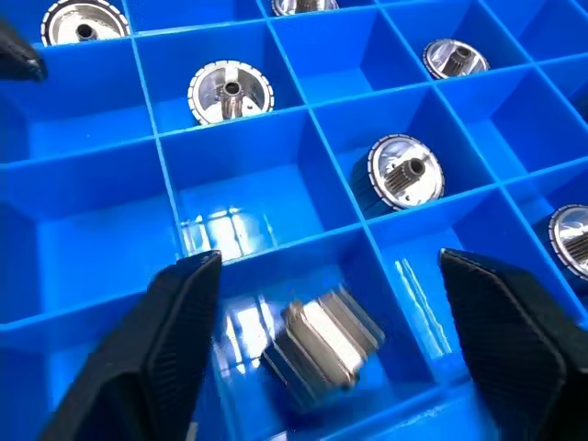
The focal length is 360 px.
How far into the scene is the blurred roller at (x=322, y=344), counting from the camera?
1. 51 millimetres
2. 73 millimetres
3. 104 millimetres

3. 104 millimetres

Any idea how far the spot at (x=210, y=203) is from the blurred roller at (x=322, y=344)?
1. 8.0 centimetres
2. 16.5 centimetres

1. 8.0 centimetres

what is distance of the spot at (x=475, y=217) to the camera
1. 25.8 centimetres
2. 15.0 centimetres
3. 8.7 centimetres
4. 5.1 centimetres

2. 15.0 centimetres

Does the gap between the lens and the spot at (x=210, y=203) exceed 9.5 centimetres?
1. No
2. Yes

2. Yes

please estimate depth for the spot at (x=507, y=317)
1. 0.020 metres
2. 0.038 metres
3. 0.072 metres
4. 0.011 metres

3. 0.072 metres

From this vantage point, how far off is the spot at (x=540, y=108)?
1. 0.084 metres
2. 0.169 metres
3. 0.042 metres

2. 0.169 metres

